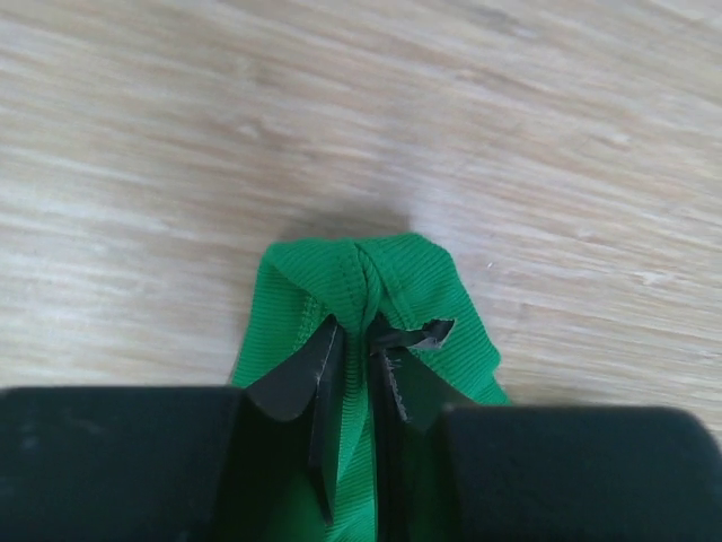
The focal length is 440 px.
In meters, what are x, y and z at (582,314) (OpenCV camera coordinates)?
(0.088, 0.018, 0.175)

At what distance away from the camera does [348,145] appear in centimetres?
13.9

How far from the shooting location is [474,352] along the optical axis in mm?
169

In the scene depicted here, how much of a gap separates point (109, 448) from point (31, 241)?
127 millimetres

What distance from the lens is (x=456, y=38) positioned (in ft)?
0.44

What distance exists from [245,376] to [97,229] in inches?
2.62

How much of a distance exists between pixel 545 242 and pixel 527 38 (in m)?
0.07

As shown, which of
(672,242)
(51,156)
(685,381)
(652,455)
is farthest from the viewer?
(685,381)

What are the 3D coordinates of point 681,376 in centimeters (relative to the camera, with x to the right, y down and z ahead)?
(14.2, 4.7, 19.5)

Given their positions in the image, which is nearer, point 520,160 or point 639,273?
point 520,160

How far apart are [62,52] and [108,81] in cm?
1.3

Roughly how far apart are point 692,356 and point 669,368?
11mm

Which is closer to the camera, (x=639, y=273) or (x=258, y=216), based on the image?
(x=258, y=216)

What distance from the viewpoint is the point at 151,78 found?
0.12 m

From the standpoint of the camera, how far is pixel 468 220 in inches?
6.06

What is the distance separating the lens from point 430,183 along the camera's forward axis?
0.15 metres

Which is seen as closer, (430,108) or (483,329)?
(430,108)

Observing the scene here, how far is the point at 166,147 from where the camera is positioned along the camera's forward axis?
130 millimetres

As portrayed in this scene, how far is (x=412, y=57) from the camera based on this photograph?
134 millimetres

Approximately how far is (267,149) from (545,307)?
0.12 m

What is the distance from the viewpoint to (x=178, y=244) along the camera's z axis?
14.0 cm

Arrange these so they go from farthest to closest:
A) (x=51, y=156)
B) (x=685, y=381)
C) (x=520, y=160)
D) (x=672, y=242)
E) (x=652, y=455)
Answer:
(x=685, y=381), (x=672, y=242), (x=520, y=160), (x=51, y=156), (x=652, y=455)

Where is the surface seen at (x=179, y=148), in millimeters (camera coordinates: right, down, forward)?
(-55, -36, 131)
